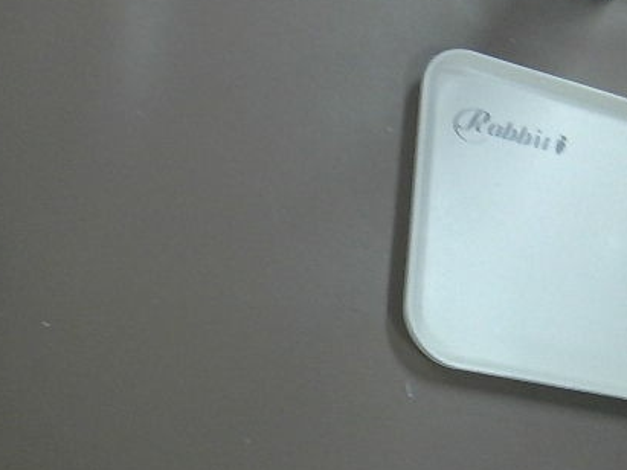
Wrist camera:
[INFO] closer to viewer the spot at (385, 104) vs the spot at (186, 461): The spot at (186, 461).
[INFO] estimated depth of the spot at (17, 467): 321 millimetres.
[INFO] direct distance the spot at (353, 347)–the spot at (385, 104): 164 millimetres.
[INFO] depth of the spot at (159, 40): 428 millimetres.
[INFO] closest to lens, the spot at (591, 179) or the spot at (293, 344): The spot at (293, 344).
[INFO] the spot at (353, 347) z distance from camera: 398 millimetres.
